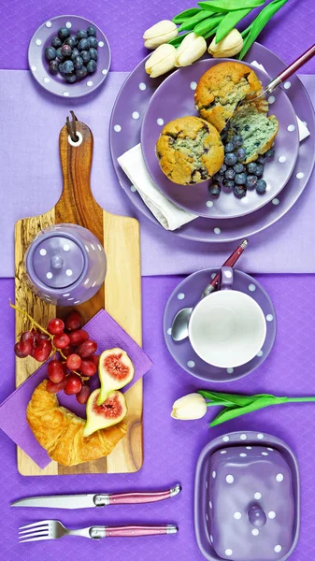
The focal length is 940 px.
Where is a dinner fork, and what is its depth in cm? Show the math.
Location: (90, 531)
Edge pixels: (19, 531), (178, 529)
Size in the image = sqrt((178 - 19)^2 + (531 - 529)^2) = 159 px
Actual size ≈ 21.5 cm
Depth = focal length * actual size / size in the image = 940 * 21.5 / 159 = 127.1 cm
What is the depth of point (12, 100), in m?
1.28
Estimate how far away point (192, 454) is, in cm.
128.9
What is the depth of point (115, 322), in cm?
126.0
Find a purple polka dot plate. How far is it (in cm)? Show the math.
Location: (199, 193)
Edge pixels: (149, 103), (279, 189)
Size in the image = sqrt((279 - 149)^2 + (189 - 103)^2) = 156 px
Actual size ≈ 20.8 cm
Depth = focal length * actual size / size in the image = 940 * 20.8 / 156 = 125.3 cm
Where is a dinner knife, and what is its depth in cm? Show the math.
Location: (97, 499)
Edge pixels: (11, 505), (179, 492)
Size in the image = sqrt((179 - 11)^2 + (505 - 492)^2) = 169 px
Actual size ≈ 22.8 cm
Depth = focal length * actual size / size in the image = 940 * 22.8 / 169 = 126.8 cm
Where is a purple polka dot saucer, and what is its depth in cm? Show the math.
Location: (192, 299)
Edge pixels: (190, 373), (243, 273)
Size in the image = sqrt((243 - 190)^2 + (373 - 273)^2) = 113 px
Actual size ≈ 15.3 cm
Depth = focal length * actual size / size in the image = 940 * 15.3 / 113 = 127.3 cm
